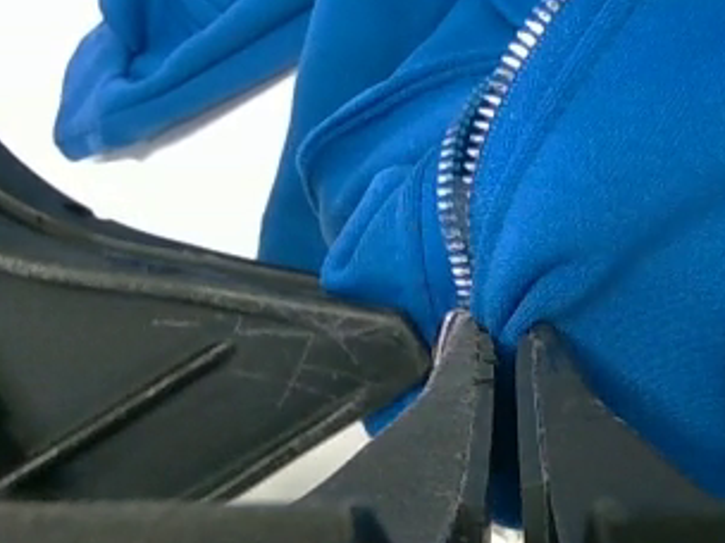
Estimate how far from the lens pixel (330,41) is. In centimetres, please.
30.5 cm
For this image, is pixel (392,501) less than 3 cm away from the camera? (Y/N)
N
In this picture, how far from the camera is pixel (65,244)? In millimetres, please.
179 mm
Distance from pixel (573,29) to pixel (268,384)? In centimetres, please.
8.1 cm
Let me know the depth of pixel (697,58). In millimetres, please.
146 mm
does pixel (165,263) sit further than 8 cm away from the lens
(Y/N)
Y
